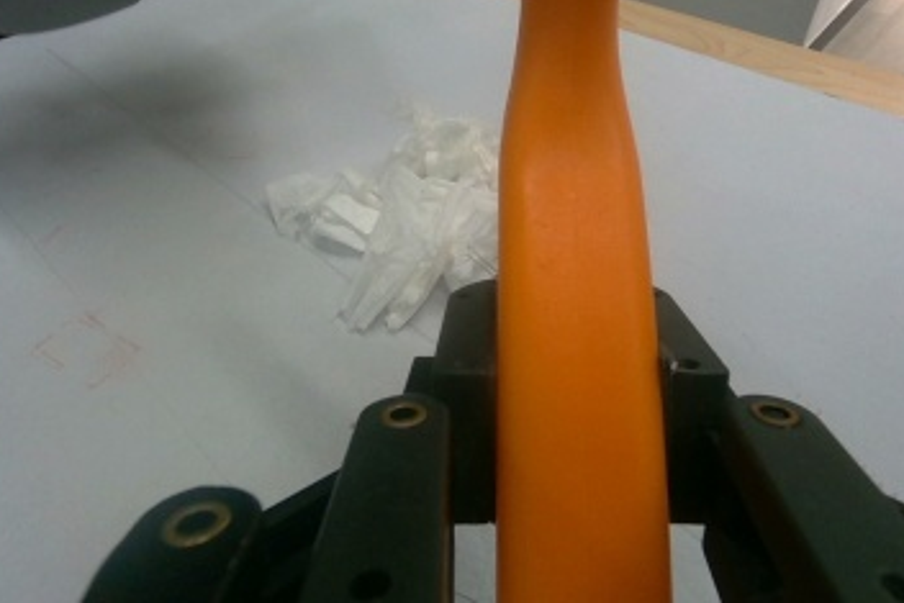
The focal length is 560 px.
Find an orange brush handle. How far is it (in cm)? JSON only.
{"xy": [584, 496], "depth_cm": 7.1}
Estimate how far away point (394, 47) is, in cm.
41.6
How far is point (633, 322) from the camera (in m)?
0.08
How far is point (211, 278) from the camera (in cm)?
26.9
